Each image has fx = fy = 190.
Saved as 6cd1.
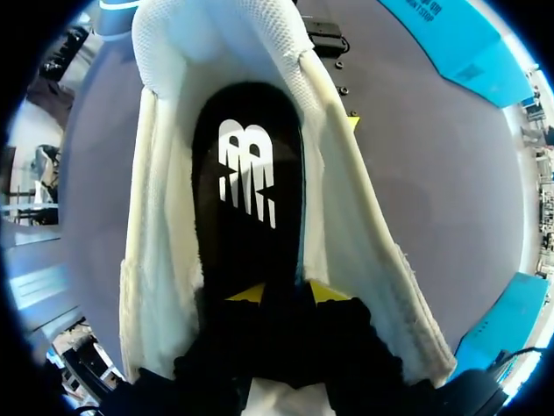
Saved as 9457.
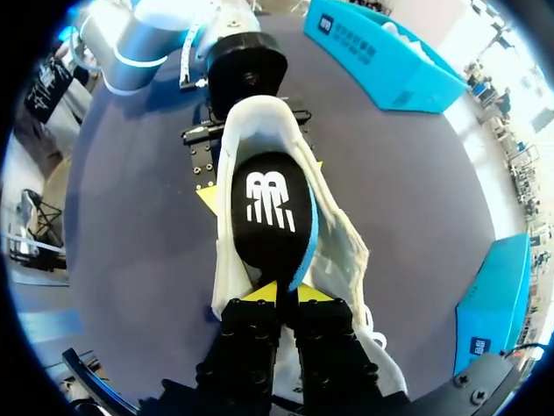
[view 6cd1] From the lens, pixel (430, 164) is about 12.6 centimeters away.
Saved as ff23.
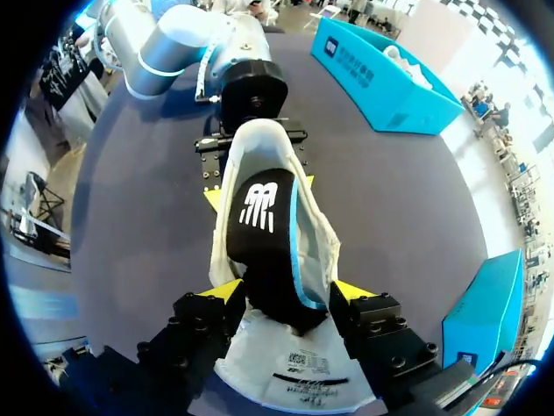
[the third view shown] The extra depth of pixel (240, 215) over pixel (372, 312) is 7.2 centimeters.
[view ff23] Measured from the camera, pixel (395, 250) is 23.2 centimeters away.
